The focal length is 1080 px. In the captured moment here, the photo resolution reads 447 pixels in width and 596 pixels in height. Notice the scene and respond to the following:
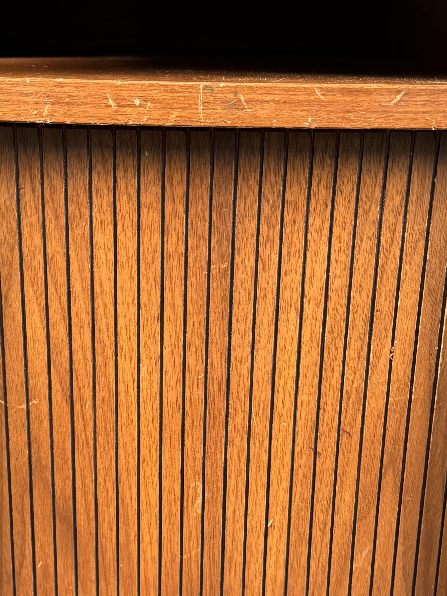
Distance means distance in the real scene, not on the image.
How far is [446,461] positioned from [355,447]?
0.04 m

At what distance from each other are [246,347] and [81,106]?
130 millimetres

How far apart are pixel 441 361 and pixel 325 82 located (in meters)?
0.13

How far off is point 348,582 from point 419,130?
8.6 inches

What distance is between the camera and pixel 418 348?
50 cm

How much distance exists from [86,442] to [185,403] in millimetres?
52

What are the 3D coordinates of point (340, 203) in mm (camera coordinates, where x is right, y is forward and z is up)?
(50, 479, 40)

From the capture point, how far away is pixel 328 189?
18.8 inches

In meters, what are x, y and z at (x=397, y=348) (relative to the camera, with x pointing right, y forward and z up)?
(0.08, 0.49, -0.02)

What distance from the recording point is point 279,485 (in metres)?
0.51

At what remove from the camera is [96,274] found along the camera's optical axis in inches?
19.2

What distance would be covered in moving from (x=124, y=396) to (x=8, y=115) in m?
0.14

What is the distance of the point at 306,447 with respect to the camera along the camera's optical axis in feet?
1.66

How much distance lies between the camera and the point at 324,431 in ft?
1.66

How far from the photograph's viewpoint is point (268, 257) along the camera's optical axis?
0.49 meters

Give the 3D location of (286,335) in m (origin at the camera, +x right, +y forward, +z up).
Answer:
(0.03, 0.50, -0.02)

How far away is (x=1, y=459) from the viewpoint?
0.51m

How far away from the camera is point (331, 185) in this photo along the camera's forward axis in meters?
0.48
